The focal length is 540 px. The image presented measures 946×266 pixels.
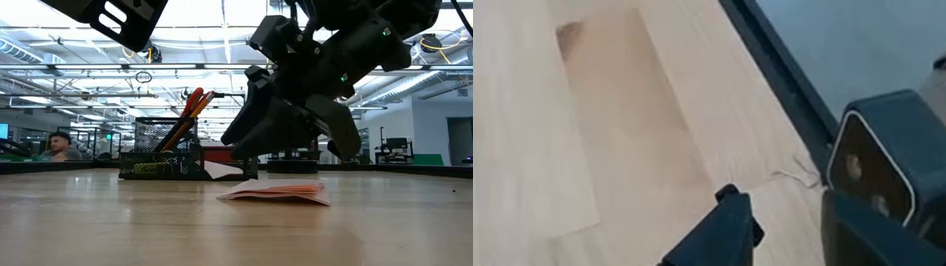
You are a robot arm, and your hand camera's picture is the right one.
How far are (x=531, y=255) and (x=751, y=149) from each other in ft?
0.321

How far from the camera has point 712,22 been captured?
0.295 meters

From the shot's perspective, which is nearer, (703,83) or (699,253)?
(699,253)

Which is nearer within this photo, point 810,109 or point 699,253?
point 699,253

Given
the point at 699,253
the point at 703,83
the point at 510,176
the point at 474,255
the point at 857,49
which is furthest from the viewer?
the point at 857,49

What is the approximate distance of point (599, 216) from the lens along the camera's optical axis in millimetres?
218

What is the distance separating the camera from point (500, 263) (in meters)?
0.207

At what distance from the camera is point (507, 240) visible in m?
0.213

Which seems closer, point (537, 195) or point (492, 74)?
point (537, 195)

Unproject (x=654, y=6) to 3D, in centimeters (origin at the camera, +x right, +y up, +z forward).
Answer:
(-3.1, 7.3, 30.8)

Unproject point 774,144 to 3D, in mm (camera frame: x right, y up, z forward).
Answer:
(29, -5, 236)

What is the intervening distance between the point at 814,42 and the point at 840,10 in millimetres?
158

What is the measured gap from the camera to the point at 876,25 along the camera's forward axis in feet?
4.686

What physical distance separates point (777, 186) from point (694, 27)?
11.2 cm

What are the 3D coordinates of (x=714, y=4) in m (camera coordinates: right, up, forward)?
(0.003, 0.073, 0.305)

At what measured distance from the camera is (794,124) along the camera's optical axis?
0.244 m

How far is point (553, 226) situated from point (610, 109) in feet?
0.210

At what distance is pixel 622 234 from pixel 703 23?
5.20 inches

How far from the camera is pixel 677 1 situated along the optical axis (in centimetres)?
31.0

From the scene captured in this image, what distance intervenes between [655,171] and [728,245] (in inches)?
5.96

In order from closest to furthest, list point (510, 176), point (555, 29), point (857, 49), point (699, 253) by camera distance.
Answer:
1. point (699, 253)
2. point (510, 176)
3. point (555, 29)
4. point (857, 49)

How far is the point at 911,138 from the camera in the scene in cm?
16.7

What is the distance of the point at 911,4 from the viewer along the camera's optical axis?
1.490 m
